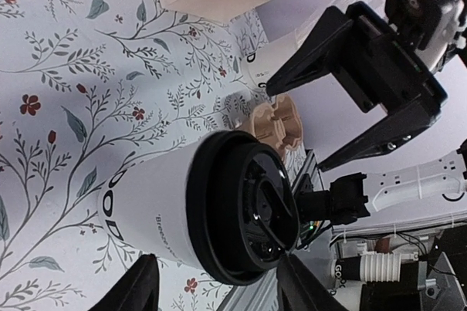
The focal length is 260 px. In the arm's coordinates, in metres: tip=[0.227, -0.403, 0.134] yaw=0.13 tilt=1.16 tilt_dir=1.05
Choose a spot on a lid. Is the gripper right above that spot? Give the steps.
Lid: pixel (243, 218)
Where the gripper would land: (76, 241)
Error right in the image ≈ 0.020 m
Error up in the image ≈ 0.021 m
Image right, in the arm's axes = (cos(yaw), sin(yaw)) = (cos(0.13), sin(0.13)) = (0.992, 0.130)
Image up, in the arm's axes = (-sin(yaw), cos(yaw)) = (-0.130, 0.992)
Move = error right × image right + error up × image up = 0.020 × (0.992, 0.130) + 0.021 × (-0.130, 0.992) = (0.017, 0.023) m
Goal = tip + move = (0.227, -0.403) + (0.017, 0.023) = (0.244, -0.380) m
Distance to move = √(0.017² + 0.023²) = 0.029 m
Lined up (within 0.02 m)? 0.029 ≥ 0.02, so no
